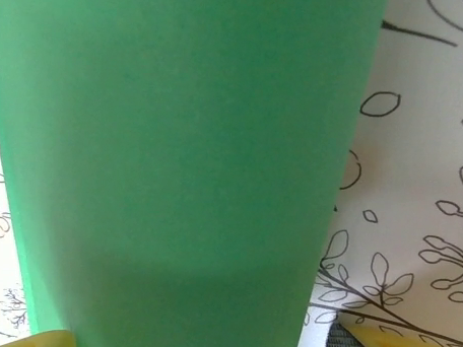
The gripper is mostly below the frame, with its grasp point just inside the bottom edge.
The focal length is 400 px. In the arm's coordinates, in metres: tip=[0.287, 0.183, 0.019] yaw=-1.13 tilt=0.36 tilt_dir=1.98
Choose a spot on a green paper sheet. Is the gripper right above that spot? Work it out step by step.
Green paper sheet: pixel (176, 92)
Spot straight below the gripper: (206, 345)
Offset right in the picture ≈ 0.000 m
Offset up in the picture ≈ 0.061 m
Picture right, in the arm's axes = (cos(yaw), sin(yaw)) = (cos(-1.13), sin(-1.13)) = (0.427, -0.904)
Picture up, in the arm's axes = (-sin(yaw), cos(yaw)) = (0.904, 0.427)
Move = offset right × picture right + offset up × picture up = 0.000 × (0.427, -0.904) + 0.061 × (0.904, 0.427) = (0.055, 0.026) m
Target = tip + move = (0.287, 0.183) + (0.055, 0.026) = (0.342, 0.209) m
Length of the move = √(0.055² + 0.026²) = 0.061 m
Lined up (within 0.02 m)? 0.061 ≥ 0.02, so no
